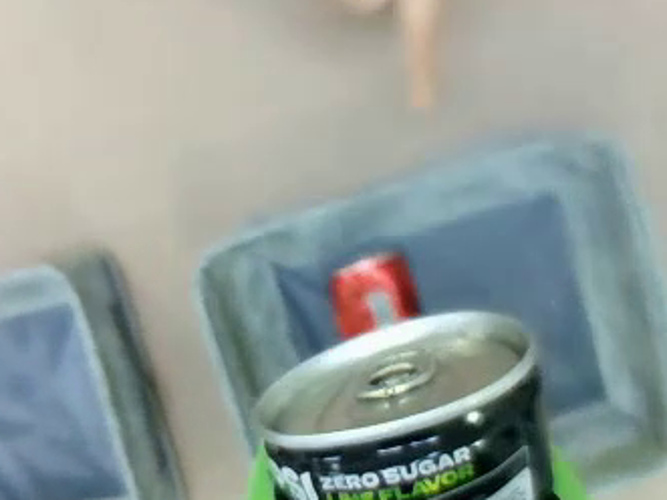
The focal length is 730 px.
<question>The black-and-silver metal drink can at (402, 434) further away than point (307, 390)?</question>
<answer>No</answer>
<question>Find the distance between point (327, 454) and the camera. (Unit: m)</question>
<answer>0.108</answer>
<question>how far away is point (53, 353) from the camera in this shot
(Unit: m)</question>
<answer>0.553</answer>
<question>Depth-wise, which is further back, point (230, 442) or point (537, 470)?</question>
<answer>point (230, 442)</answer>
<question>Straight-line distance, the black-and-silver metal drink can at (402, 434) to point (537, 470)? (Unit: m)</question>
<answer>0.025</answer>
<question>need distance point (327, 454) to point (230, 442)
(Unit: m)</question>
<answer>0.456</answer>
<question>Could you estimate how far point (299, 180) is from the camera? (Unit: m)</question>
<answer>0.525</answer>
